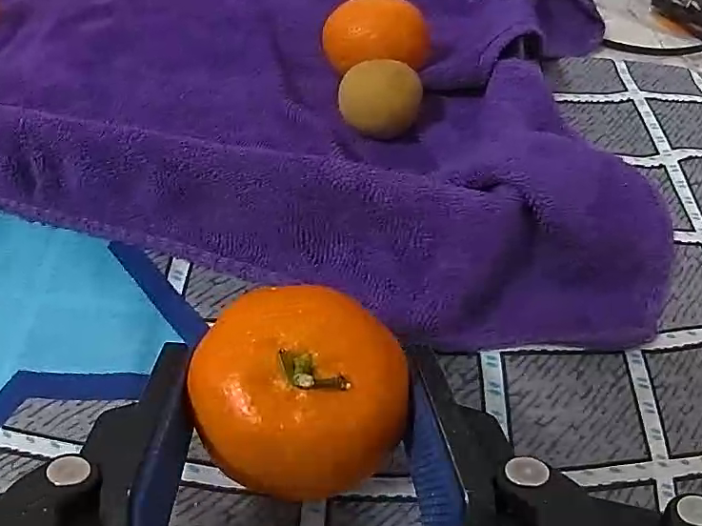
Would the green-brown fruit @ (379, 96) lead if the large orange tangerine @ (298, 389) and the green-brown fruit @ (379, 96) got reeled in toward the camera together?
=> no
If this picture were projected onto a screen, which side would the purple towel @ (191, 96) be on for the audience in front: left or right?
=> left
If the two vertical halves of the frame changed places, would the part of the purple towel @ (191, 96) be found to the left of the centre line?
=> no
